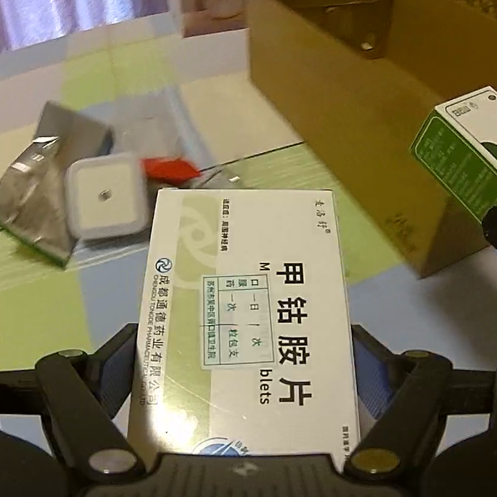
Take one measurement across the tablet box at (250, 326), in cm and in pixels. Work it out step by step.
Real span ≈ 6.8 cm
Endpoints: (139, 324), (350, 329)
Apparent span = √((350 - 139)² + (329 - 324)²) = 211 px
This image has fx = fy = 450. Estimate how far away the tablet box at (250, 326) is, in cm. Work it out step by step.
Depth = focal length × real span / apparent span = 450 × 6.8 / 211 = 14.5 cm
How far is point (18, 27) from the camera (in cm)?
133.2
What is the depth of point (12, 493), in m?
0.048
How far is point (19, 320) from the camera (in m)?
0.302
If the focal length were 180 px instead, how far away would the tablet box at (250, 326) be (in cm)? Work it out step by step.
Depth = focal length × real span / apparent span = 180 × 6.8 / 211 = 5.8 cm
